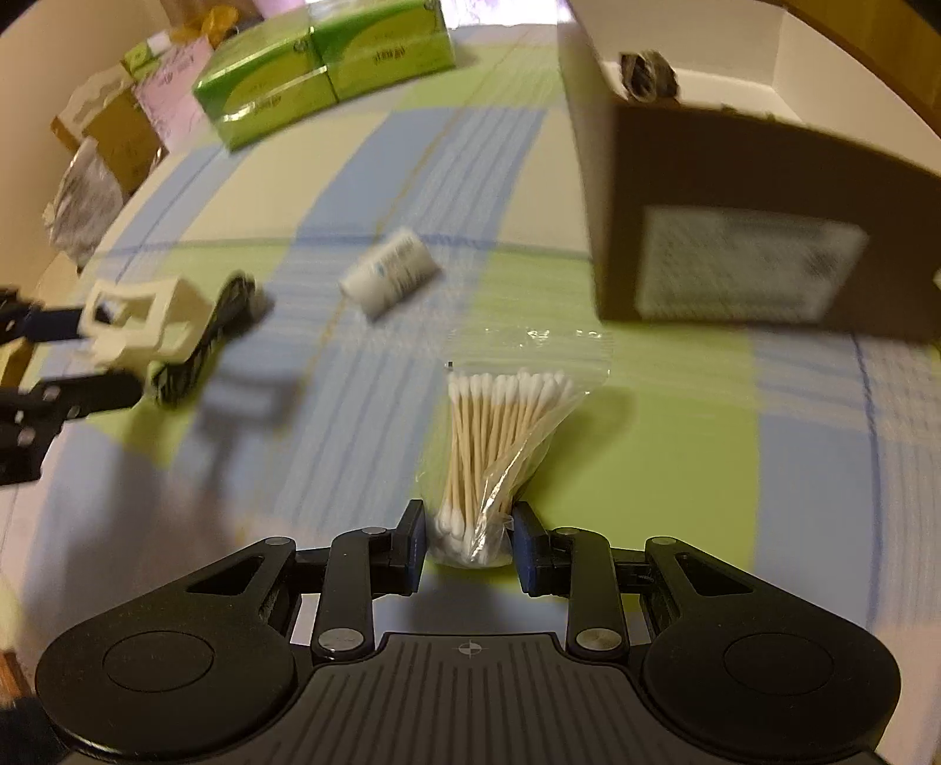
Question: Identify the one closer to the camera: the brown cardboard box or the small white bottle. Tell me briefly.
Answer: It looks like the brown cardboard box is nearer.

Question: Jaw opening for the small white bottle? Tell me briefly.
Answer: I'd put it at 5 centimeters.

Question: Between the small white bottle at (391, 280) and the brown cardboard box at (736, 248), how far is it? Tell me briefly.
Answer: I get 16 centimeters.

